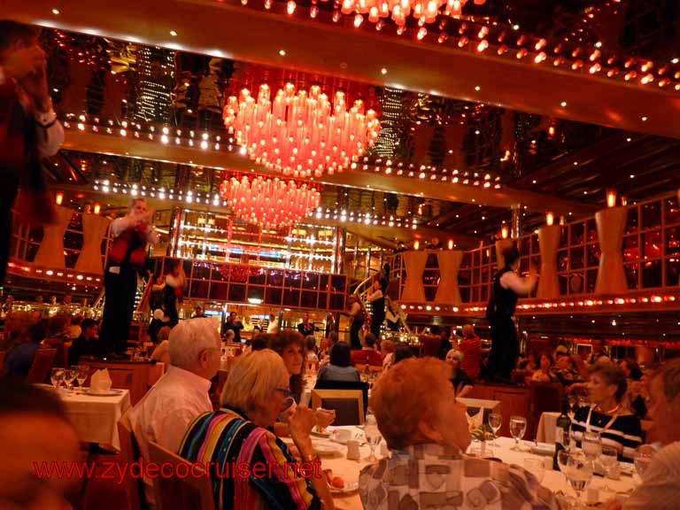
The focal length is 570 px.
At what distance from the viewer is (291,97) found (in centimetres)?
790

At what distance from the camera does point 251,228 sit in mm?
20891

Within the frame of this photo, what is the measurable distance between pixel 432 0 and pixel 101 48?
6136 millimetres

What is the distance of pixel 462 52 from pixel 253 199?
21.1 ft

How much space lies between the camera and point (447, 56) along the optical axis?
23.6ft

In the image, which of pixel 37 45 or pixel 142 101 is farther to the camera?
pixel 142 101

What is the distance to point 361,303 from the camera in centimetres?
1223

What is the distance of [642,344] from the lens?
498 inches

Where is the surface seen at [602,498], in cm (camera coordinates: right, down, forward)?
(101, 94, 221)

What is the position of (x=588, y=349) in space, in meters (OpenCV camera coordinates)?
(6.51, 2.47, 15.05)

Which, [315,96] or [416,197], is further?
[416,197]

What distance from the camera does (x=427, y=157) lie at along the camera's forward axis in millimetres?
12109

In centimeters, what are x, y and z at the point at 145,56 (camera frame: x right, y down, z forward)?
(-308, -315, 909)

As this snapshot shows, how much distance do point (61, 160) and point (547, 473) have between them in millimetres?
15100

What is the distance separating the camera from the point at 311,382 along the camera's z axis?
624cm

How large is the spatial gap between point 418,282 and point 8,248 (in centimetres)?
1691

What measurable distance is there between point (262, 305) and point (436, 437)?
18.2 m

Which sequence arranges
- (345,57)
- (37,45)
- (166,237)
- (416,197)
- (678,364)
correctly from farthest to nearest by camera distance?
(166,237)
(416,197)
(345,57)
(678,364)
(37,45)

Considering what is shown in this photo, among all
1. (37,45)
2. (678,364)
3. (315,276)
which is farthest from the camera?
(315,276)

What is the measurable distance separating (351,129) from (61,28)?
389 cm

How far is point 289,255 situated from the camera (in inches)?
824

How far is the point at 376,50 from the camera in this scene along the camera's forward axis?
23.5 ft

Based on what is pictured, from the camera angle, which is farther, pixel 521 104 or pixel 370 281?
pixel 370 281
